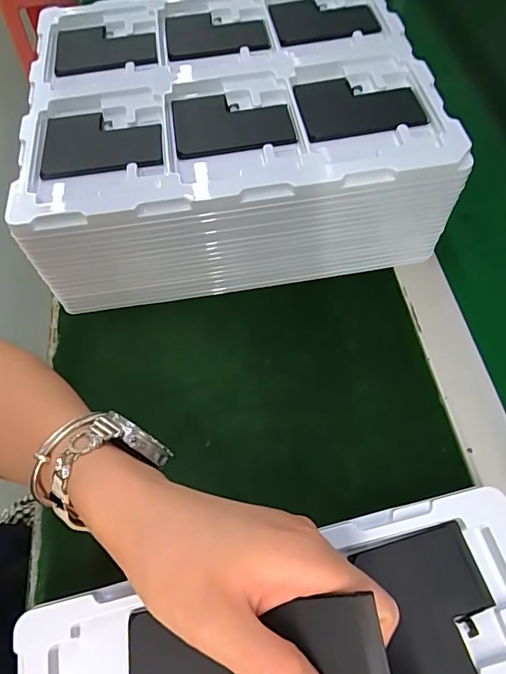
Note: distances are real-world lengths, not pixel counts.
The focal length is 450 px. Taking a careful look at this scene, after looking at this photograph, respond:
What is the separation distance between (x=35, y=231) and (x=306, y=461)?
24.4 centimetres

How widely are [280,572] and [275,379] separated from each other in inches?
7.11

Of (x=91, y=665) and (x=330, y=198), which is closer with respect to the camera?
(x=91, y=665)

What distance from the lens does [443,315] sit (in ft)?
1.199

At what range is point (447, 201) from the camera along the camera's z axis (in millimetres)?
332

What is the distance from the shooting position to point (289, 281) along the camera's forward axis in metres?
0.390

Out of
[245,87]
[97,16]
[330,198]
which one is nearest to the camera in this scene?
[330,198]

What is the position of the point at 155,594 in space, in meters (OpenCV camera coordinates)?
(-0.039, 0.103, 0.179)

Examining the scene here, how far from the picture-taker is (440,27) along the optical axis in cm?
110.7

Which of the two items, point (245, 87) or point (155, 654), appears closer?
point (155, 654)

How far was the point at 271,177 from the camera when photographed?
30.8cm

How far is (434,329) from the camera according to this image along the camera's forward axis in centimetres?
36.2

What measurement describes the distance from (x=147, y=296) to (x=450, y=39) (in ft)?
4.025

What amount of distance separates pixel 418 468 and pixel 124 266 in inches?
10.24

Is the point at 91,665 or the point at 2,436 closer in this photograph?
the point at 91,665

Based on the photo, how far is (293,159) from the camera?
0.323m

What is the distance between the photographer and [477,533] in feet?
0.837

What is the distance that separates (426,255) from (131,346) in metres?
0.261

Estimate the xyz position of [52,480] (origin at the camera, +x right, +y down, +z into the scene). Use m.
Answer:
(-0.105, 0.076, 0.237)

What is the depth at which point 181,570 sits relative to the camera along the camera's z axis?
0.597 ft

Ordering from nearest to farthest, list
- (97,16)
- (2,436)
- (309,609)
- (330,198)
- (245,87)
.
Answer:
1. (309,609)
2. (2,436)
3. (330,198)
4. (245,87)
5. (97,16)

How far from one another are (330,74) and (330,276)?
0.546 feet

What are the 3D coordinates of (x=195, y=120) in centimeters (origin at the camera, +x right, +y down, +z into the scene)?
(-4.6, -17.3, 35.9)
